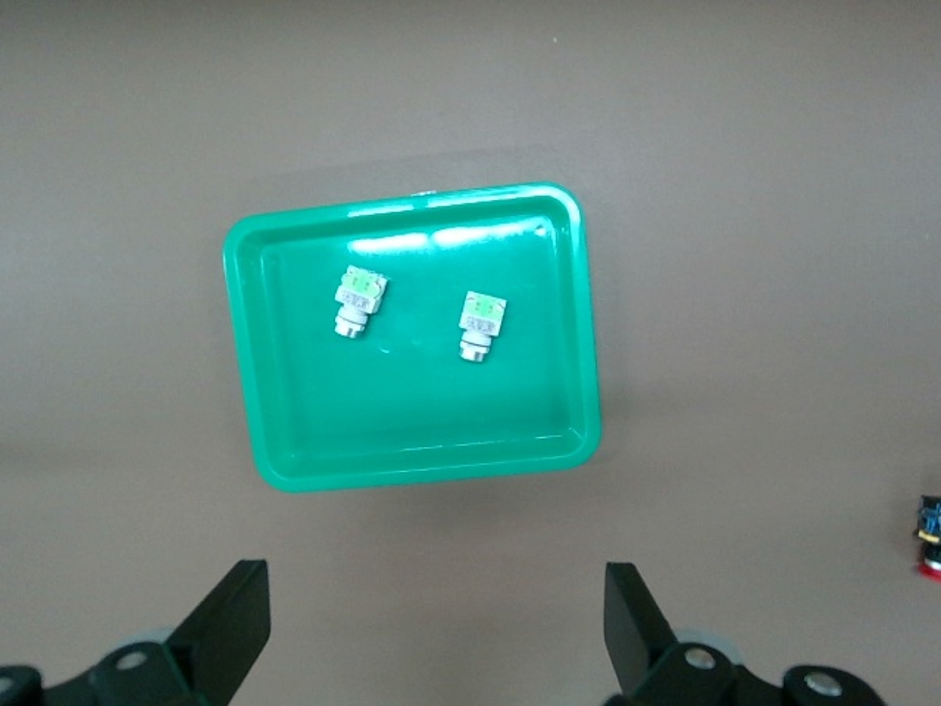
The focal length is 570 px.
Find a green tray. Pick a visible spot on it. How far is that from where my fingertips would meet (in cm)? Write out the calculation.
Where the fingertips would meet: at (439, 574), depth ≈ 16.4 cm
Green tray: at (380, 408), depth ≈ 56.5 cm
Forward = object depth - fingertip depth = 56.5 - 16.4 = 40.1 cm
Right of the fingertips ≈ -8.4 cm
Down from the fingertips ≈ -1.4 cm
Total distance = √(forward² + right² + down²) = √(40.1² + (-8.4)² + (-1.4)²) = 41.0 cm
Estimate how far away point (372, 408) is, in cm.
56.5
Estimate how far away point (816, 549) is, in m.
0.566
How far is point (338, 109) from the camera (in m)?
0.532
